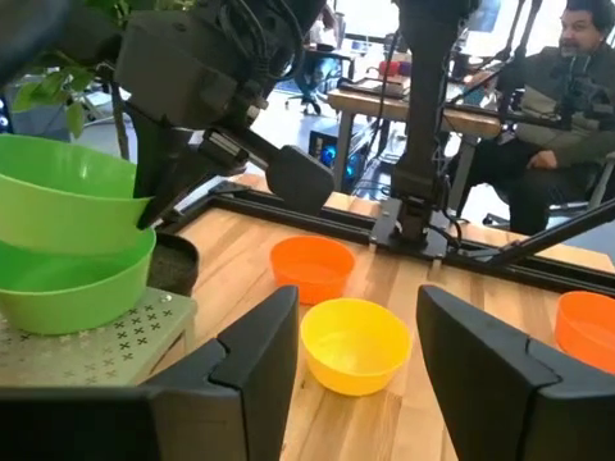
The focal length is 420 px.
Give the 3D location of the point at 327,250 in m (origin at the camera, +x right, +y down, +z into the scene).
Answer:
(0.030, 0.030, 0.619)

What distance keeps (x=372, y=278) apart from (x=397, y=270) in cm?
5.2

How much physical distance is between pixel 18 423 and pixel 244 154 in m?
0.225

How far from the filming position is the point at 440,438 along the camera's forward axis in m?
0.393

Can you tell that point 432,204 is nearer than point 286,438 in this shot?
No

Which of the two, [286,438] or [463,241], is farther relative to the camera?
[463,241]

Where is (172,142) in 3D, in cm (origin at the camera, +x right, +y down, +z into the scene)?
(-8.3, -5.4, 25.9)

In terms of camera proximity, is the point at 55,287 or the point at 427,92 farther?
the point at 427,92

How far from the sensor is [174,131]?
256 mm

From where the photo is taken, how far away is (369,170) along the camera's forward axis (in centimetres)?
310.1

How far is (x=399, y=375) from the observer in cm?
45.9

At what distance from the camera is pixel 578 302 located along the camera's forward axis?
21.60 inches

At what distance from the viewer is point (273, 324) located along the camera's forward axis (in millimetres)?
81

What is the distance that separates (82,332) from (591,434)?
1.027 feet

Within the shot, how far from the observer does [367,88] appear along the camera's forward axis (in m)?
2.143

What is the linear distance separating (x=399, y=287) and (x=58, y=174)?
1.497 feet

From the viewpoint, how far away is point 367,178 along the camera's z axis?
3024 mm
